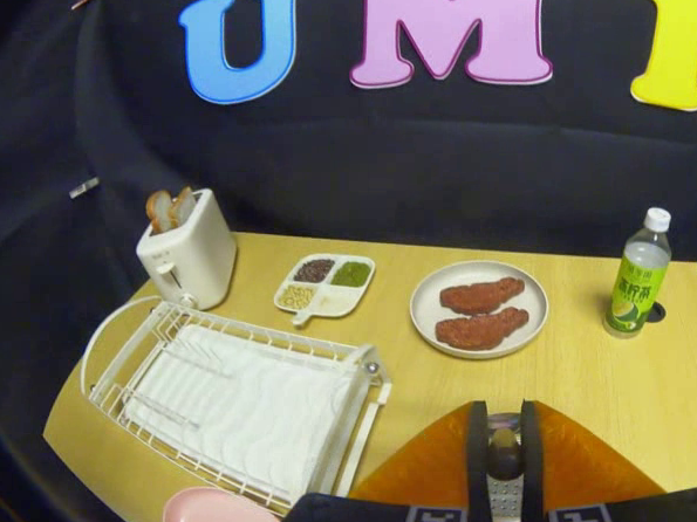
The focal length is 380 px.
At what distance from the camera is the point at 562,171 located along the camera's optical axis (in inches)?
22.60

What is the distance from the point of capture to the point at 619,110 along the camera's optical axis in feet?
1.54

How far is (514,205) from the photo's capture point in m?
0.65

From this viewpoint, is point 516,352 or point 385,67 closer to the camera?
point 516,352

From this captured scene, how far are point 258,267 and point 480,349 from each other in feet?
1.55

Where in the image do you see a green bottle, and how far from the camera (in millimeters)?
(642, 279), 346 millimeters

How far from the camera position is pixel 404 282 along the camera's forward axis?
2.057ft

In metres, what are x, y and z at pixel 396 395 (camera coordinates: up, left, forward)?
(-0.186, -0.047, 0.444)

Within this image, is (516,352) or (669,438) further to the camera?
(516,352)

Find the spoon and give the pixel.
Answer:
(505,458)

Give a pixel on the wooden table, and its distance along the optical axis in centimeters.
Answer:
(687, 402), 29.3 centimeters

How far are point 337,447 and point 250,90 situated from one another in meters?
0.69

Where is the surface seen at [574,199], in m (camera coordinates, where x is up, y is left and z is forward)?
(0.131, -0.399, 0.595)

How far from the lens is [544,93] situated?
50.5 centimetres

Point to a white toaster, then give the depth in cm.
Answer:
(189, 255), 59.7 cm

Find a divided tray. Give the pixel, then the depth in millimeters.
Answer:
(323,284), 641 millimeters

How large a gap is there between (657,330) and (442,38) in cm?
62.1

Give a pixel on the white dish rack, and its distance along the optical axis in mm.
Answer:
[241,396], 478 mm

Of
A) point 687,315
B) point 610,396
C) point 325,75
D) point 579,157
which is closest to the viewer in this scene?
point 610,396

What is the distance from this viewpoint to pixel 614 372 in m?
0.37

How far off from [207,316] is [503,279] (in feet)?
1.48

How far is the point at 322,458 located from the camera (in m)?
0.33

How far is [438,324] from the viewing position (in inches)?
19.90
